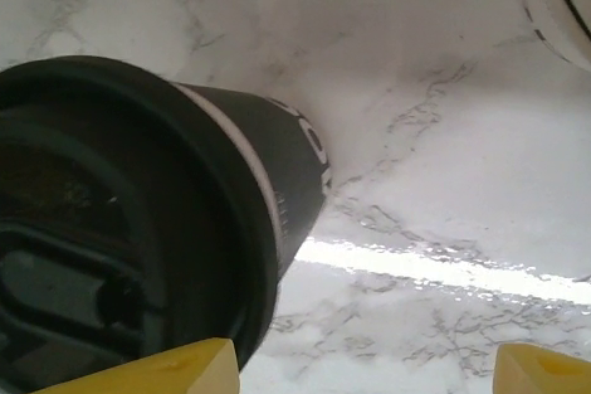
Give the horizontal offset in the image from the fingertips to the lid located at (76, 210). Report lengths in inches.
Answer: Left 2.3 in.
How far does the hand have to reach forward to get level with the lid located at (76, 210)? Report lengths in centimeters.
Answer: Approximately 1.7 cm.
